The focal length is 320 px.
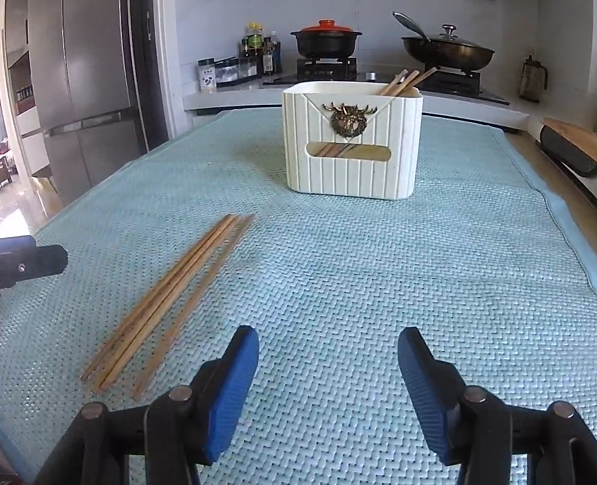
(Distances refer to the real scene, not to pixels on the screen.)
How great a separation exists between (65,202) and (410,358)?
1916 millimetres

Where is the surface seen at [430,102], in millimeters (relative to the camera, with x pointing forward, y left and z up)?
(704, -332, 363)

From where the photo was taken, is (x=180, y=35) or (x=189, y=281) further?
(x=180, y=35)

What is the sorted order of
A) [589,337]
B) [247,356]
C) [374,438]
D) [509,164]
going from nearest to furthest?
1. [247,356]
2. [374,438]
3. [589,337]
4. [509,164]

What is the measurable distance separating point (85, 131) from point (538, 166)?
1531 millimetres

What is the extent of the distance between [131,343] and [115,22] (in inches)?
43.55

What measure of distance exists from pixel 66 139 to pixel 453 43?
63.60 inches

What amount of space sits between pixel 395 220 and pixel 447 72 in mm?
852

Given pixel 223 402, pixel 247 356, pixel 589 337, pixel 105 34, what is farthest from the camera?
pixel 105 34

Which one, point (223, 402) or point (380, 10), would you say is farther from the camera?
point (380, 10)

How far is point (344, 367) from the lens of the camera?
191 mm

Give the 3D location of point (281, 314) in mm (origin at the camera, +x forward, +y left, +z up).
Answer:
(234, 13, -54)

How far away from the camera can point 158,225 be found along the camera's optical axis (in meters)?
0.36

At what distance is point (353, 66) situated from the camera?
40.07 inches

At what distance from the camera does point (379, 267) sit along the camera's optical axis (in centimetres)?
27.3

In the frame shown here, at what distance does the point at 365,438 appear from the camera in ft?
0.49

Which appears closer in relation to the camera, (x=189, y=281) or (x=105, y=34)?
(x=189, y=281)

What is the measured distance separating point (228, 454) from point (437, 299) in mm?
190

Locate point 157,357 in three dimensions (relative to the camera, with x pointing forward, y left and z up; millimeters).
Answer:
(200, 103, -81)

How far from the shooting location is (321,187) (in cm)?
38.3

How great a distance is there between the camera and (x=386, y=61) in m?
1.16

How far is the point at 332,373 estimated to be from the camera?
188 millimetres

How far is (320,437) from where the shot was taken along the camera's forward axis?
152mm
